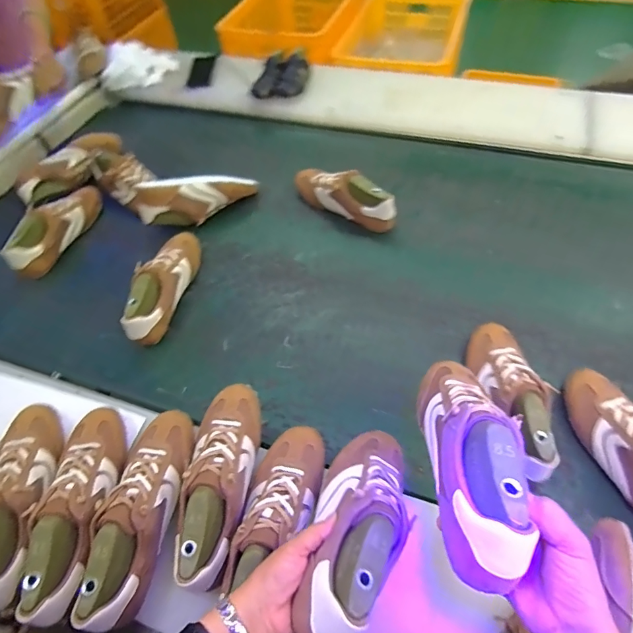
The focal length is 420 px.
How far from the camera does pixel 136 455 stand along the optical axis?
56.4cm

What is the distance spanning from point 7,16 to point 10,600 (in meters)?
1.49

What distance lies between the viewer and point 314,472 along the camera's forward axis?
540mm

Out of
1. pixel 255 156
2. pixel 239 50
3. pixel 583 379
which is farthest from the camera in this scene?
pixel 239 50

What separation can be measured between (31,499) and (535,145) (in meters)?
1.20

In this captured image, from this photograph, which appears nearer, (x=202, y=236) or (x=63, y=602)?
(x=63, y=602)

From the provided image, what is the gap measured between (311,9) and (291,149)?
1.20 m

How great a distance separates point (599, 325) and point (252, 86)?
3.407 ft

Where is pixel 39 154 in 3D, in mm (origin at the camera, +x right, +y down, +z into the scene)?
(-733, -429, 1153)

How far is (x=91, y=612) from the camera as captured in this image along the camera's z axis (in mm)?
445

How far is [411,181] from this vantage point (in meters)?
1.06

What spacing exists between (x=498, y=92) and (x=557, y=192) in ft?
0.99

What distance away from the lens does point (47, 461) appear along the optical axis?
0.58m

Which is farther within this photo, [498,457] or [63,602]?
[63,602]

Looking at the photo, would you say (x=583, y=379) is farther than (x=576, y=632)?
Yes

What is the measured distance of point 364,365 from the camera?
2.392 ft

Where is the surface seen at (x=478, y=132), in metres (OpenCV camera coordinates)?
(0.413, -0.465, 1.067)

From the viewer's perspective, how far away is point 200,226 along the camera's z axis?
38.10 inches

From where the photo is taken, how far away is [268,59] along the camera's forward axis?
3.833 ft

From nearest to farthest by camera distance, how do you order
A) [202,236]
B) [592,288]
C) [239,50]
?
[592,288]
[202,236]
[239,50]

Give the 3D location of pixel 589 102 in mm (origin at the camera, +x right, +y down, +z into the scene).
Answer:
(679, -531, 1041)

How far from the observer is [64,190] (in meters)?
1.05

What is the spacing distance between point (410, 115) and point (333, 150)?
214 mm
